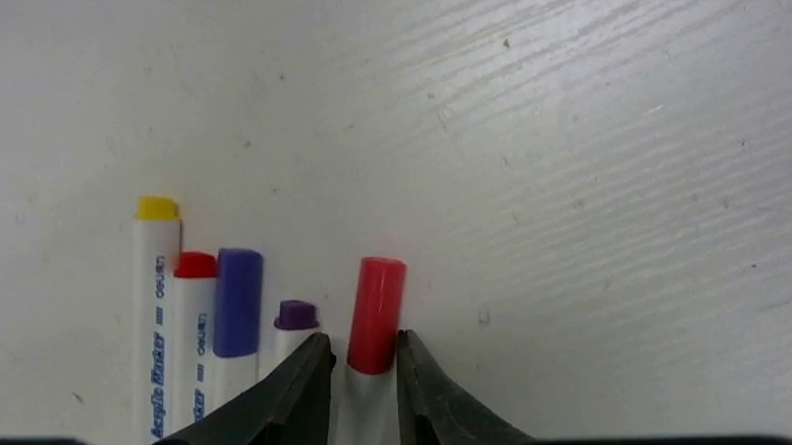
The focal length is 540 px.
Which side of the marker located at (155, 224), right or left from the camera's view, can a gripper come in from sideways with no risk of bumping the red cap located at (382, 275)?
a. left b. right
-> a
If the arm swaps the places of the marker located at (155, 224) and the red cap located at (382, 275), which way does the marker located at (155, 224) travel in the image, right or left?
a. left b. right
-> b
